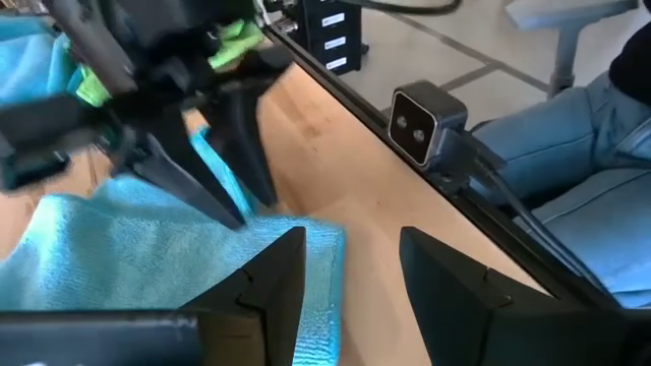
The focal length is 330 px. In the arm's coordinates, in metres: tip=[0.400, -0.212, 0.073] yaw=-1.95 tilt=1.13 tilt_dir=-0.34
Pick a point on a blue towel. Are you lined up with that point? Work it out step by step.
Blue towel: at (120, 249)
Going straight down, the gripper lands at: (363, 335)
Error right in the image ~ -0.146 m
Error up in the image ~ 0.051 m
Image right, in the arm's axes = (cos(yaw), sin(yaw)) = (cos(-1.95), sin(-1.95)) = (-0.370, -0.929)
Image up, in the arm's axes = (-sin(yaw), cos(yaw)) = (0.929, -0.370)
Move = error right * image right + error up * image up = -0.146 * (-0.370, -0.929) + 0.051 * (0.929, -0.370) = (0.101, 0.117) m
Goal = tip + move = (0.400, -0.212) + (0.101, 0.117) = (0.501, -0.095) m
Distance to move = sqrt(0.101**2 + 0.117**2) = 0.155 m
Lined up (within 0.02 m)? 0.155 >= 0.02, so no
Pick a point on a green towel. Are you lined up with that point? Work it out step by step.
Green towel: at (240, 36)
Going straight down, the gripper lands at: (363, 335)
Error right in the image ~ -0.056 m
Error up in the image ~ 0.121 m
Image right, in the arm's axes = (cos(yaw), sin(yaw)) = (cos(-1.95), sin(-1.95)) = (-0.370, -0.929)
Image up, in the arm's axes = (-sin(yaw), cos(yaw)) = (0.929, -0.370)
Move = error right * image right + error up * image up = -0.056 * (-0.370, -0.929) + 0.121 * (0.929, -0.370) = (0.133, 0.007) m
Goal = tip + move = (0.400, -0.212) + (0.133, 0.007) = (0.533, -0.205) m
Distance to move = sqrt(0.133**2 + 0.007**2) = 0.133 m
Lined up (within 0.02 m)? 0.133 >= 0.02, so no
